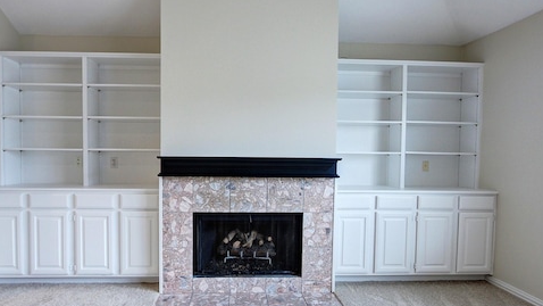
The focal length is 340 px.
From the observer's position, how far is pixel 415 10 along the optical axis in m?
3.60

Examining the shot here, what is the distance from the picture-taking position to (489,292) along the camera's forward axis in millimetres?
3334

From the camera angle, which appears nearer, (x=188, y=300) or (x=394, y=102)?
(x=188, y=300)

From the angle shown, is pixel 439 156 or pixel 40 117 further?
pixel 439 156

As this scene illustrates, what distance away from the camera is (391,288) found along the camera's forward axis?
336 cm

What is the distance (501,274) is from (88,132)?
14.3ft

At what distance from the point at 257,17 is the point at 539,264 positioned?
3257 mm

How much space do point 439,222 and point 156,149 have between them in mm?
3007

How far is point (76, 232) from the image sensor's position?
3096mm

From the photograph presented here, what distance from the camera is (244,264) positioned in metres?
3.28

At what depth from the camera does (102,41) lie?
3733 mm

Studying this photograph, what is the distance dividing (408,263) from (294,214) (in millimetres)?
1274

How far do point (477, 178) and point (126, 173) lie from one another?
150 inches

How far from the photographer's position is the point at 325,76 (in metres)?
3.19

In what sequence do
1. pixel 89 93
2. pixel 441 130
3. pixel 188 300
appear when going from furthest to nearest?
pixel 441 130 → pixel 89 93 → pixel 188 300

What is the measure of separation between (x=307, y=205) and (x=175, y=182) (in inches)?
47.7

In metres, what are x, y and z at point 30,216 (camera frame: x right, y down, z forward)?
(-2.26, 0.59, 3.06)

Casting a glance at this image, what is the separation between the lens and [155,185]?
11.8 ft

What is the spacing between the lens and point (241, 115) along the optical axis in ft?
10.2

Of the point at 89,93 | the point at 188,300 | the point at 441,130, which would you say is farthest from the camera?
the point at 441,130

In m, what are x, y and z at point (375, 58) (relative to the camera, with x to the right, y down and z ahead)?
(1.17, -1.07, 4.04)

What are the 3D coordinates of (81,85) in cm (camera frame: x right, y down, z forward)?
(-193, -68, 339)
